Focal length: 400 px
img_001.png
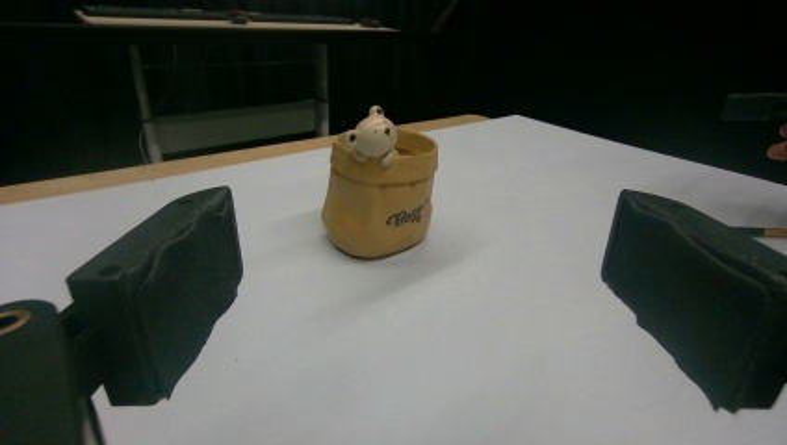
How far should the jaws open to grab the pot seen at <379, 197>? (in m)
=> 0.075 m
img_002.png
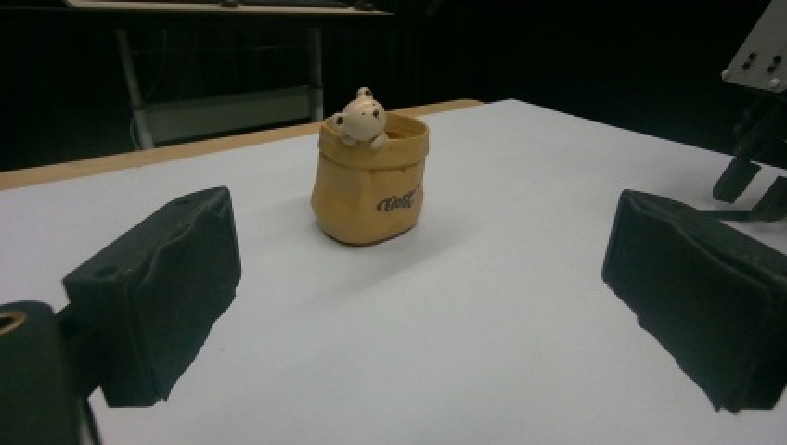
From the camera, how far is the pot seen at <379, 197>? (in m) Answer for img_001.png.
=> 0.272 m
